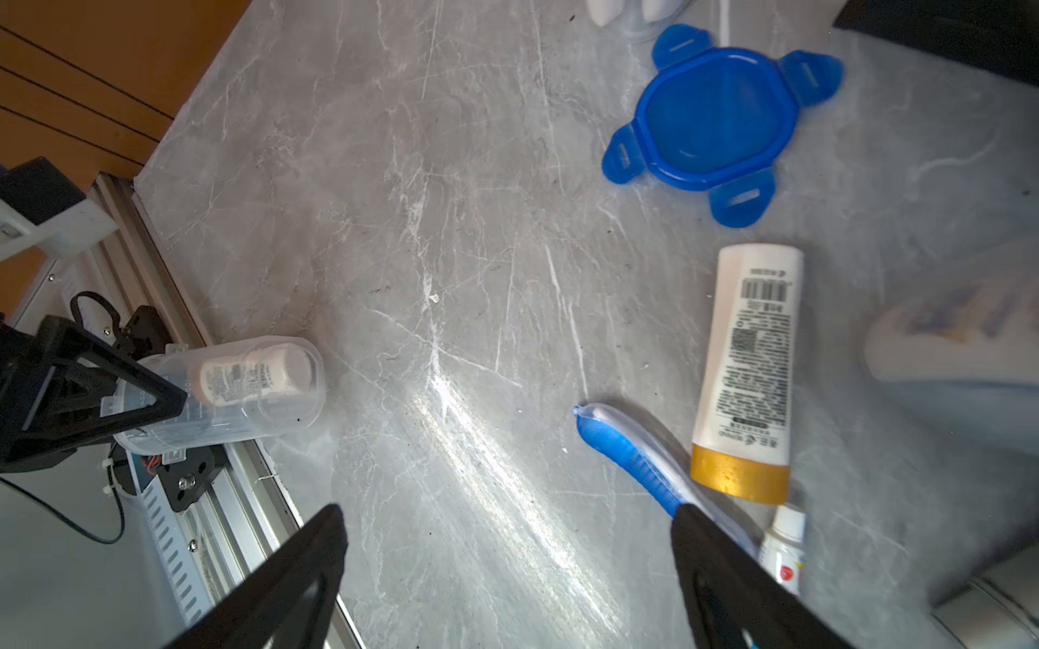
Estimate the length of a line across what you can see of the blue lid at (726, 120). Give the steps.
True size ~ 8.4 cm
Edge pixels: (648, 85), (783, 147)
Apparent size = sqrt((783 - 648)**2 + (147 - 85)**2) = 149 px
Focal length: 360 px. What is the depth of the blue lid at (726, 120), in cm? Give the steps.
Depth = focal length * true size / apparent size = 360 * 8.4 / 149 = 20.3 cm
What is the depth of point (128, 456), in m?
0.35
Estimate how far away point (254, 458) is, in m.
0.32
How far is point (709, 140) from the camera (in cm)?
21.3
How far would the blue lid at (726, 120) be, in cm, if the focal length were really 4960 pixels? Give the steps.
Depth = focal length * true size / apparent size = 4960 * 8.4 / 149 = 279.6 cm
